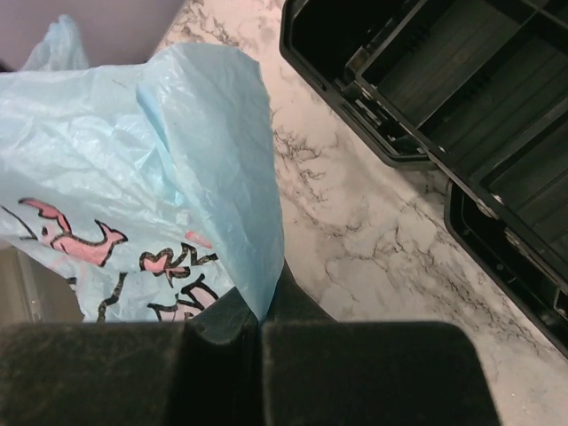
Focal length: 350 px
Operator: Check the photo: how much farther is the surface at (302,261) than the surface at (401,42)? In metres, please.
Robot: 0.203 m.
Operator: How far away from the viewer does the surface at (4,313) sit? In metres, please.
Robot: 0.943 m.
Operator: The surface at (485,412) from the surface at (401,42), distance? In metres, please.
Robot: 0.245 m.
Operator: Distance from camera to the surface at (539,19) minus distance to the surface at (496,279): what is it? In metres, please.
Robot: -0.040 m.
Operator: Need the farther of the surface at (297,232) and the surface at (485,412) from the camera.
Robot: The surface at (297,232).
